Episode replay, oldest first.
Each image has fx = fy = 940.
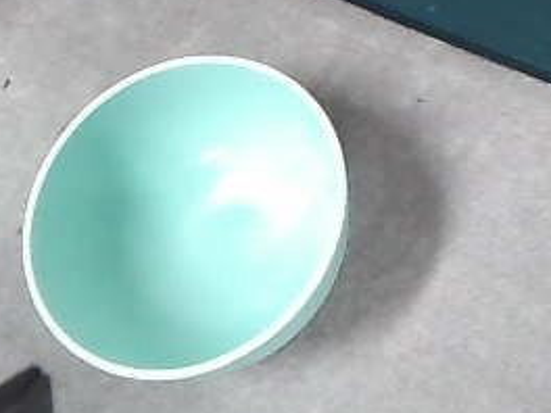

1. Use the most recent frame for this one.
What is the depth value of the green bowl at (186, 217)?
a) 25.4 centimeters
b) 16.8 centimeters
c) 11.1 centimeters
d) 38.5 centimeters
d
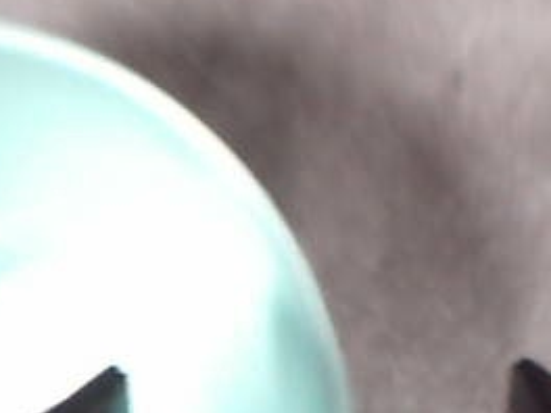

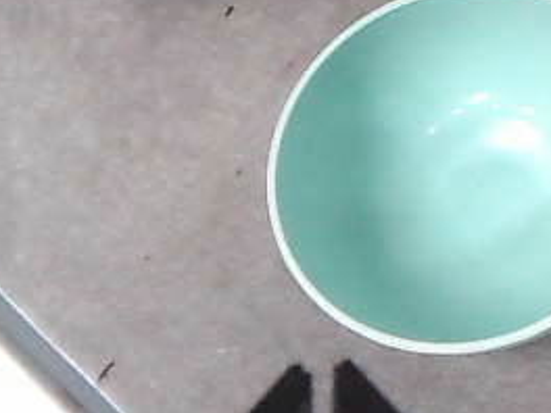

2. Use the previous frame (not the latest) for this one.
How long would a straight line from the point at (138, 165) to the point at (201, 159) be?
1.3 centimeters.
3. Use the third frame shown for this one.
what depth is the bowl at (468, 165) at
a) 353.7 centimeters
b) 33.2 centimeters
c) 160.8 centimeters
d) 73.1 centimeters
b
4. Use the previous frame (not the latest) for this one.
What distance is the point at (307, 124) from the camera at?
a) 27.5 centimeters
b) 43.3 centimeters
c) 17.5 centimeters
c
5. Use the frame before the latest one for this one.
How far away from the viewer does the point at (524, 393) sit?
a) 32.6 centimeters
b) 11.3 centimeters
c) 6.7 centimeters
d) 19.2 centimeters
b
